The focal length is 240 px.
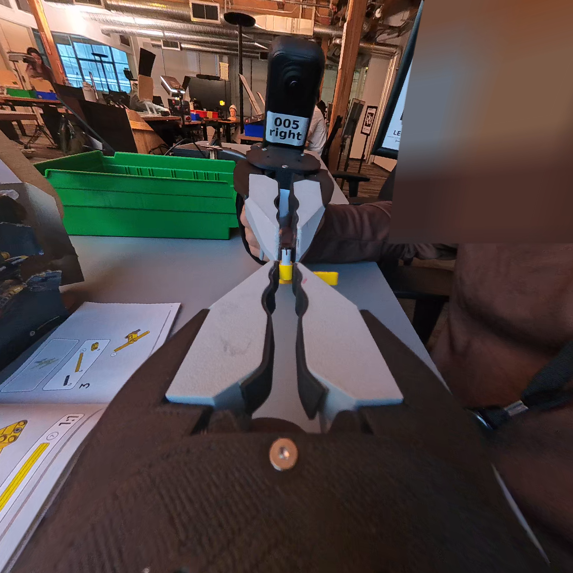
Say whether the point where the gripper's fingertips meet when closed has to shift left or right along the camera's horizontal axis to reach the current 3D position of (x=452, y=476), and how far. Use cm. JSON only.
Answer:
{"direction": "right", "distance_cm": 3.5}

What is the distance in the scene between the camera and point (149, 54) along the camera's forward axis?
2504 mm

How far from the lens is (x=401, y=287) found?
42.1cm

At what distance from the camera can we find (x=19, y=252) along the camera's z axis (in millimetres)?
188

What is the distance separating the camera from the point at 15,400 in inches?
6.70

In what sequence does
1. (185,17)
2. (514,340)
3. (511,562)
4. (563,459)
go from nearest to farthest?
(511,562)
(563,459)
(514,340)
(185,17)

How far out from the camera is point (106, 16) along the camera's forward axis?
494.5 centimetres

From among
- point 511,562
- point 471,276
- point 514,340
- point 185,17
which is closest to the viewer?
point 511,562

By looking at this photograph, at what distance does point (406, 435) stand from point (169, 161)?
61.9cm

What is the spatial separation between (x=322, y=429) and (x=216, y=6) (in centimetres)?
692.3

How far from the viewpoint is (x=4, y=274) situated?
18.4 cm

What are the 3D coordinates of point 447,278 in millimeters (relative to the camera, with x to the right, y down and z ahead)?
(303, -15, 452)

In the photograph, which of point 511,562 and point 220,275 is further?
point 220,275

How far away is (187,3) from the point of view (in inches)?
185.11

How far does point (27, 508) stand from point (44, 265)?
0.607ft

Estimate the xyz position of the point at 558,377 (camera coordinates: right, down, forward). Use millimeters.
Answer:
(210, 70, 186)

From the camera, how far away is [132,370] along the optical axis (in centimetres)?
19.9

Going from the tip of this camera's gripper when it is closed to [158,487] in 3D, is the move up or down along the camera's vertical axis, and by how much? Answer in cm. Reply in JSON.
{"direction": "down", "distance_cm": 5.3}

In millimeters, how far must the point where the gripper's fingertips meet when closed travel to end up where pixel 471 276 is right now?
270

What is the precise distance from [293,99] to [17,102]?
5.468 m

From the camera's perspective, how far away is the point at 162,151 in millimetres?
3046

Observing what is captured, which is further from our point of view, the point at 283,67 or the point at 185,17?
the point at 185,17

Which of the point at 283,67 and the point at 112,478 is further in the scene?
the point at 283,67

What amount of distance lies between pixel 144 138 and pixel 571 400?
3.743m

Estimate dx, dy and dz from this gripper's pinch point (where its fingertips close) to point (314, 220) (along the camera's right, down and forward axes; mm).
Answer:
(22, -35, 31)

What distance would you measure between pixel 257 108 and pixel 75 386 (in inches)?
117.29

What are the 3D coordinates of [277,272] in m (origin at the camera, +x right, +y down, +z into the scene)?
(-0.004, -0.007, 0.126)
